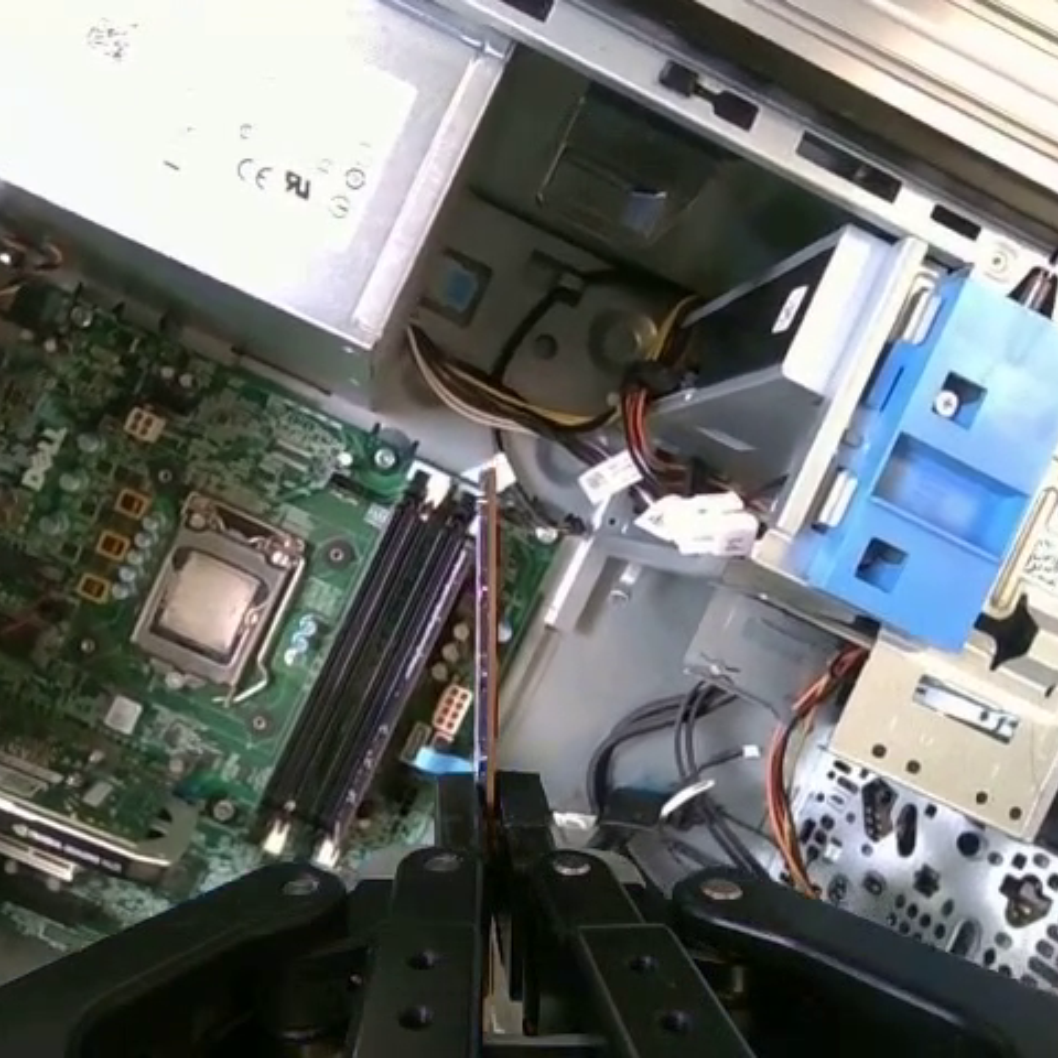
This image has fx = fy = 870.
Operator: Along the viewing direction, how far away is the CPU socket @ (219, 594)?
Robot: ~13.6 inches
Operator: What's the actual width across the CPU socket @ (219, 594)?
Robot: ~1.9 inches
Operator: What's the grasp width for the blue bracket @ (962, 419)?
Robot: ~1.8 inches
